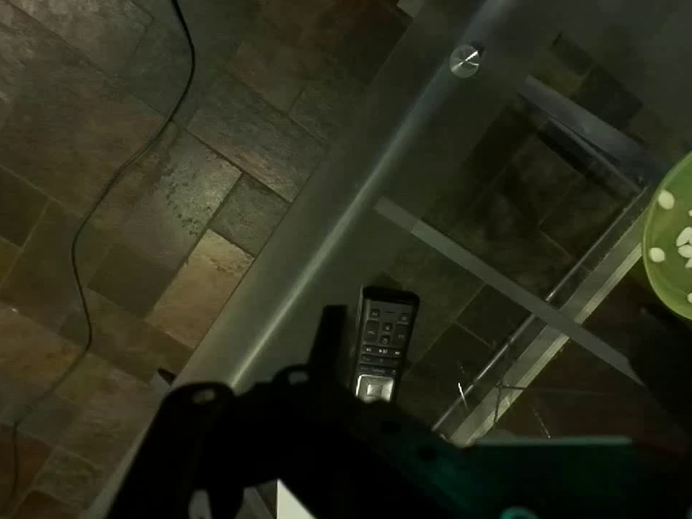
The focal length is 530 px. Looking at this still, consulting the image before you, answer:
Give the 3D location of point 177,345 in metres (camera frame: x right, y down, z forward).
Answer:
(-0.417, 0.216, 1.365)

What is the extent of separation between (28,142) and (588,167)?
1234mm

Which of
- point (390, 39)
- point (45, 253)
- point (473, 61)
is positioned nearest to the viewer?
point (473, 61)

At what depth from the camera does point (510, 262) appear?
1269 mm

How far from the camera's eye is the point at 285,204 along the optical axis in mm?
1226

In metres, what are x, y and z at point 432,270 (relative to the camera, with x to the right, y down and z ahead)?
(0.210, 0.027, 1.272)

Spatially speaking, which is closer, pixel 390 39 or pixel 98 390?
pixel 390 39

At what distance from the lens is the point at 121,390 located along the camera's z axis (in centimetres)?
141.6

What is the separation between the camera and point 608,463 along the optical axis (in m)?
0.087

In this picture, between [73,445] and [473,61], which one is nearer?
[473,61]

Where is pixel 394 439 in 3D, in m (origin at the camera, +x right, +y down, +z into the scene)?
(0.008, 0.030, 0.088)

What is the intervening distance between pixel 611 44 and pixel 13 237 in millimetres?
1298

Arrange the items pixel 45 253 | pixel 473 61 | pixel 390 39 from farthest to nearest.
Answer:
1. pixel 45 253
2. pixel 390 39
3. pixel 473 61

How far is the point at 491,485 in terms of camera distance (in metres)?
0.074

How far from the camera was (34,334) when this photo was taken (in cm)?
136.6

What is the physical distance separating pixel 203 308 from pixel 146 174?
1.122 feet

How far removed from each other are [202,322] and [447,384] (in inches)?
25.34

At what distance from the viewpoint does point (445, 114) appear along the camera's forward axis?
17.16 inches

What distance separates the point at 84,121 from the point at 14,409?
2.592ft

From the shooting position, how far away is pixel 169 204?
1234 mm

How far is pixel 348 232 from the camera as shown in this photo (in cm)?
47.1

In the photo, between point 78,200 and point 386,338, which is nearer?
point 386,338

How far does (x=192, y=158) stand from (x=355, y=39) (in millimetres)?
436
